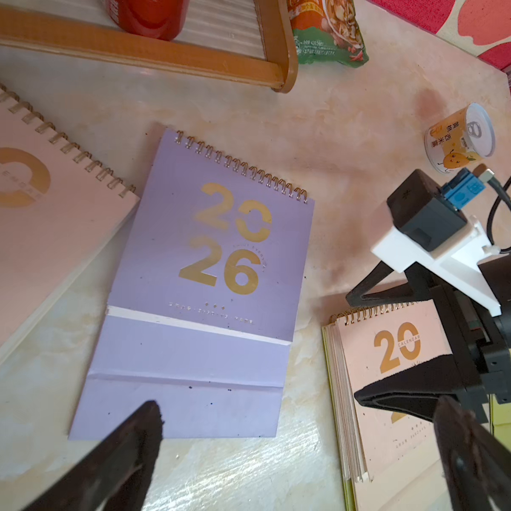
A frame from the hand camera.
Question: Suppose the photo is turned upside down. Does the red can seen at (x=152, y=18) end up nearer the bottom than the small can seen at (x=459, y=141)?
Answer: yes

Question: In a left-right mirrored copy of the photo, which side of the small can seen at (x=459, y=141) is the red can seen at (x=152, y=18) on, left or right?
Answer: right

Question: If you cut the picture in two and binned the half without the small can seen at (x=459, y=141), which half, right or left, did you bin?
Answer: left

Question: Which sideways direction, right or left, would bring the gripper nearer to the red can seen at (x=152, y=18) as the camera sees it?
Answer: left

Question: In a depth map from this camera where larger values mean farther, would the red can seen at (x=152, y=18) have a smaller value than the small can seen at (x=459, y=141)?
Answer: yes

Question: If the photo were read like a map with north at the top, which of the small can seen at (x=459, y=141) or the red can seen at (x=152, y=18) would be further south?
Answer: the small can

